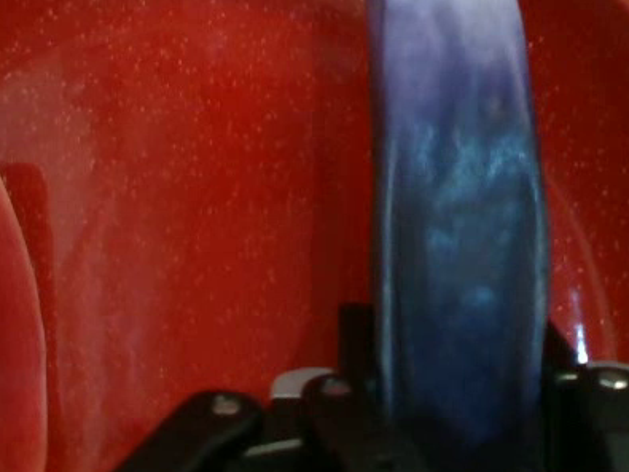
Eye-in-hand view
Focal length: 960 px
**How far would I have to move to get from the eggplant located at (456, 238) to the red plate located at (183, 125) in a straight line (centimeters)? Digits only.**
11

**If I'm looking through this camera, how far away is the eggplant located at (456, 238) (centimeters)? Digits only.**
15

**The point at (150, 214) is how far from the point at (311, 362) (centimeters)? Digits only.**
5

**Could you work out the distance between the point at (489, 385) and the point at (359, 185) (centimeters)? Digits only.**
9

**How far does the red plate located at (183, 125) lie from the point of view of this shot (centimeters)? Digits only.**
24

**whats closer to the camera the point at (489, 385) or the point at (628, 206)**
point at (489, 385)

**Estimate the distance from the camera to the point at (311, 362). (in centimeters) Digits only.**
23

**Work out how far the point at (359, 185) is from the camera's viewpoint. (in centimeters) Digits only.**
24

